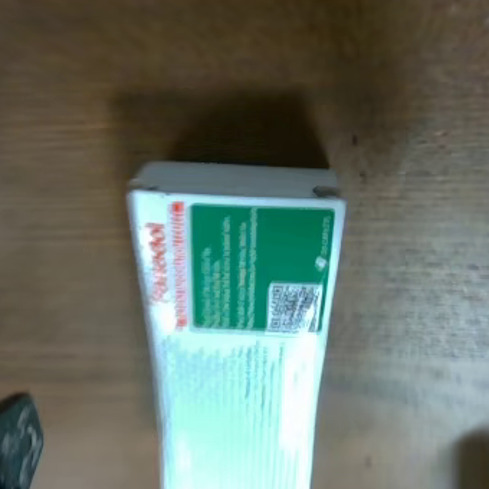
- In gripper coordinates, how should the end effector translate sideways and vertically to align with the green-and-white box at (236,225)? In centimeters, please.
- left: 0.6 cm and up: 3.0 cm
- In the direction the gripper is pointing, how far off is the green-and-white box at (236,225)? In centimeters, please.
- 3.0 cm
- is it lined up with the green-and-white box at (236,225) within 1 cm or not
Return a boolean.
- false
